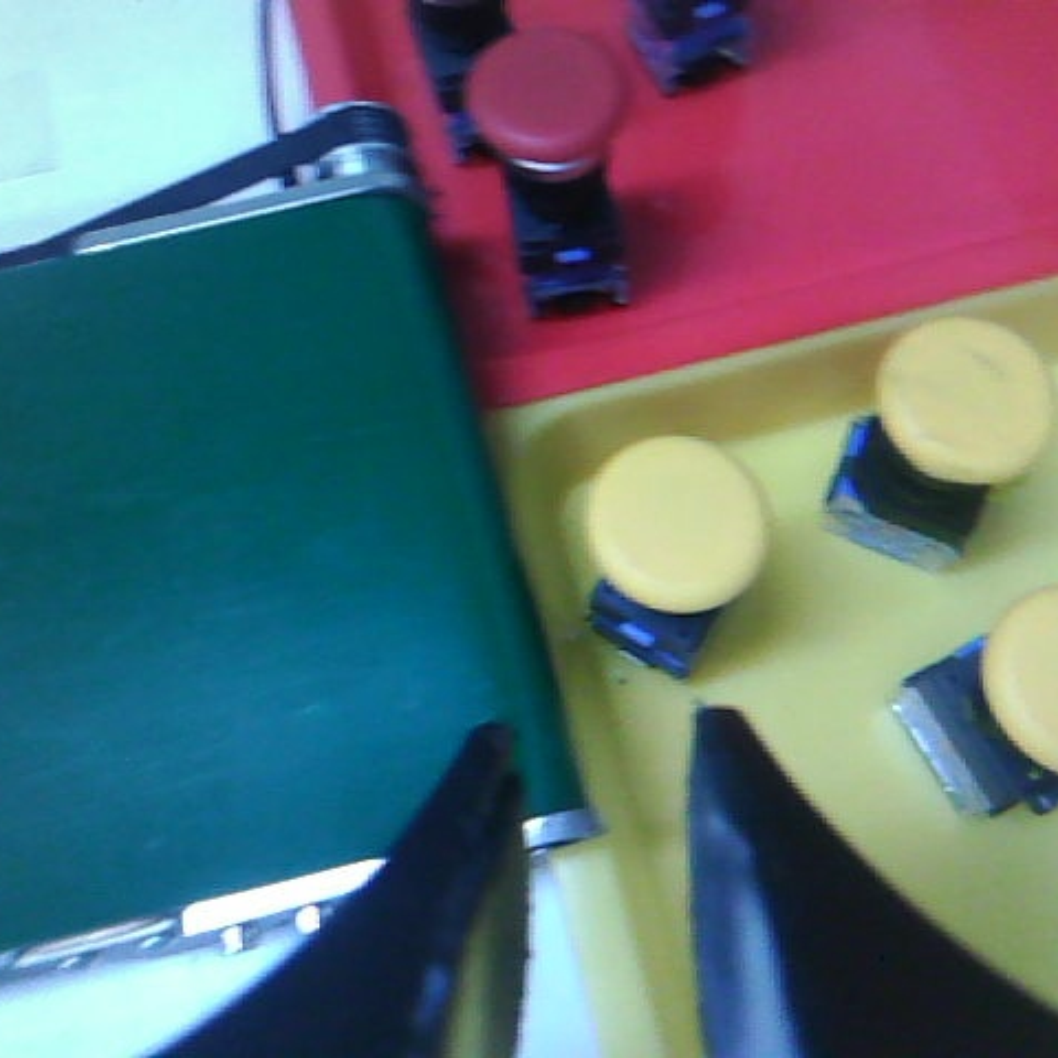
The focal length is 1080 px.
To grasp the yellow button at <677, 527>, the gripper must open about 4 cm.
